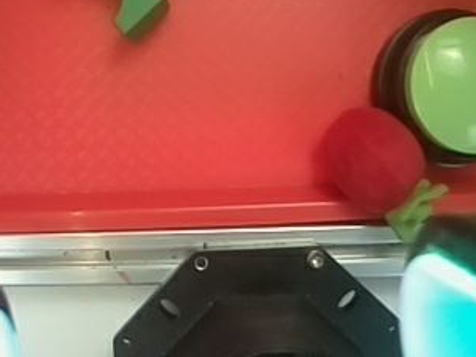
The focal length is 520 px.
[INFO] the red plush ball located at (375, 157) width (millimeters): 51
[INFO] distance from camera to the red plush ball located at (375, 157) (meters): 0.248
